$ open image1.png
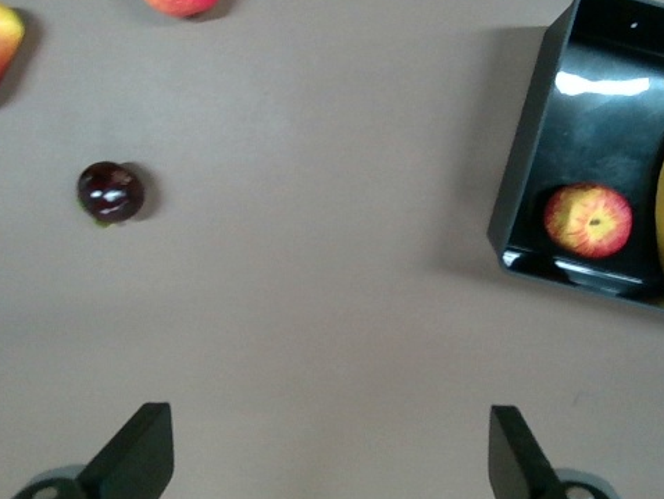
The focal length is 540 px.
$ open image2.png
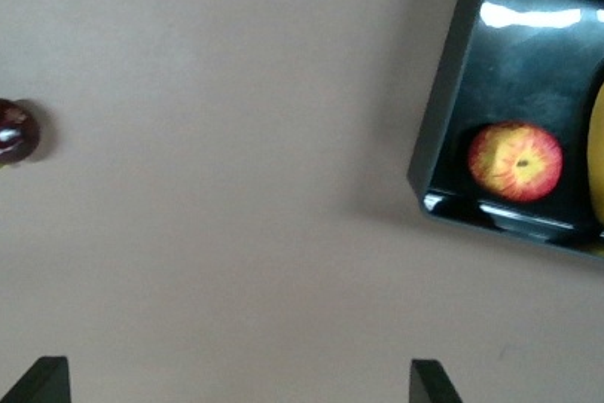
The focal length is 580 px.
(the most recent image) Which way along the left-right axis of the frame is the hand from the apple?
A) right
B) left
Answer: B
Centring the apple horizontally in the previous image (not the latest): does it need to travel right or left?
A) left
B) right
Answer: A
